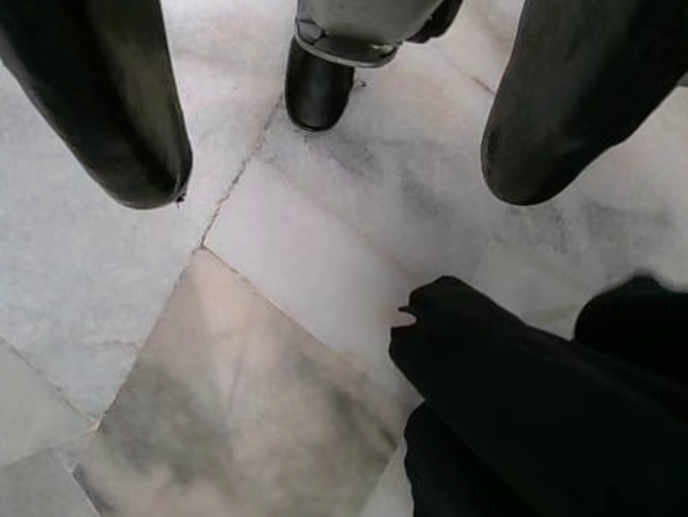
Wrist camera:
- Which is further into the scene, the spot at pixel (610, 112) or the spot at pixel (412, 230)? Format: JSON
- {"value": "spot at pixel (412, 230)"}
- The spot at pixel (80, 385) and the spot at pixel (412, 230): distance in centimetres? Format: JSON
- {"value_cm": 38.0}
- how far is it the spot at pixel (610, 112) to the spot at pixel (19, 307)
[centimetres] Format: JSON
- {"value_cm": 63.0}
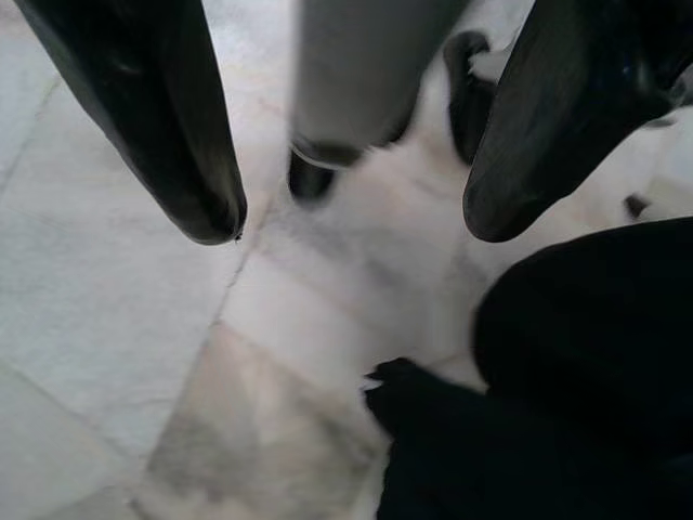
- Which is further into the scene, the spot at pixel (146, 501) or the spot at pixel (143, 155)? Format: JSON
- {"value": "spot at pixel (146, 501)"}
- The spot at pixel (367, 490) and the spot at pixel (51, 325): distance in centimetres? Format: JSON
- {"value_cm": 48.3}
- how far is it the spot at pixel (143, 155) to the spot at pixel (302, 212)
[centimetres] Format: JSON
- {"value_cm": 53.2}
